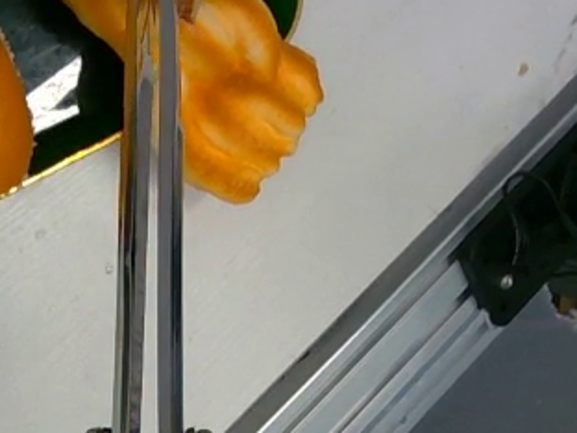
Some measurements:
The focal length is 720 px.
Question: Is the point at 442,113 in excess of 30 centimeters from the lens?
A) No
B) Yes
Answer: B

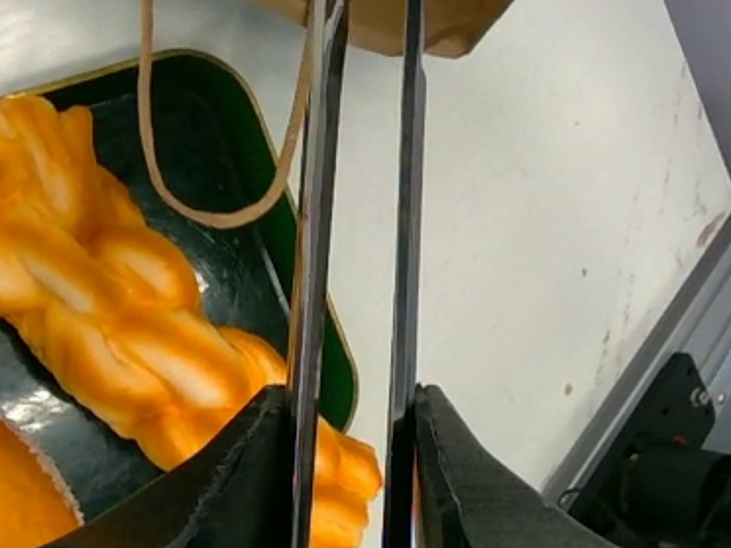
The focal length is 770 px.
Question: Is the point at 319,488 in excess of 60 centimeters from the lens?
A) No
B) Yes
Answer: A

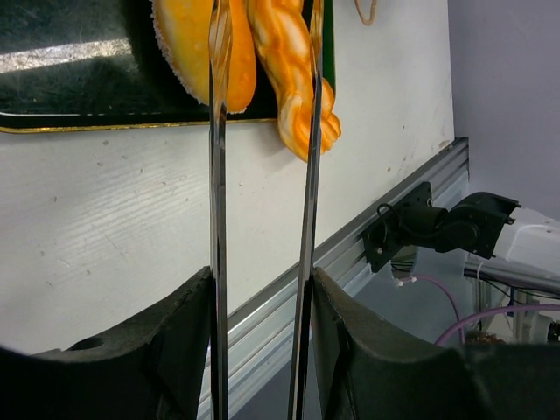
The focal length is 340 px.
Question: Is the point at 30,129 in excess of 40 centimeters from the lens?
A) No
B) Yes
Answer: A

